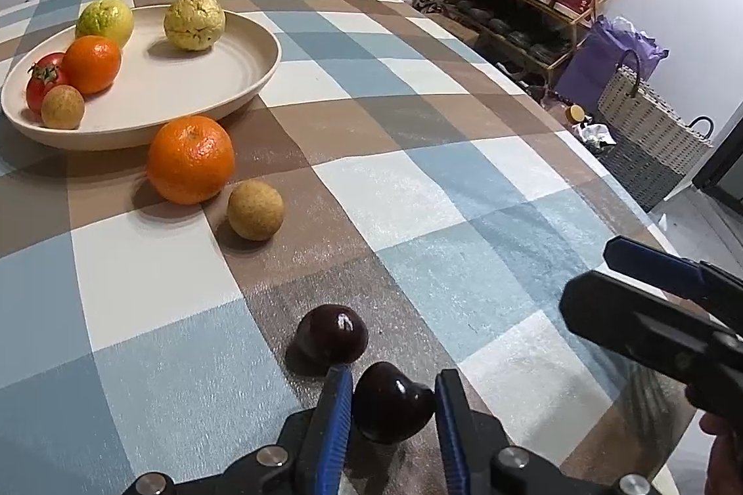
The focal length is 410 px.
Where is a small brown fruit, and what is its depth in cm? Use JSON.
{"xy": [255, 205], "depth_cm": 15.6}
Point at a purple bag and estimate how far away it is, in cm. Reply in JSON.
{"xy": [584, 81], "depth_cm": 117.7}
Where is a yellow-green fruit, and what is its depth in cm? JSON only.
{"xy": [193, 21], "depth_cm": 21.6}
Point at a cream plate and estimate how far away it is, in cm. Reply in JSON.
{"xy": [160, 84], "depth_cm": 21.3}
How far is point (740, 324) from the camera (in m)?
0.132
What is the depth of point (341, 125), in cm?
24.3
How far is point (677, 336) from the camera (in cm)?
8.1
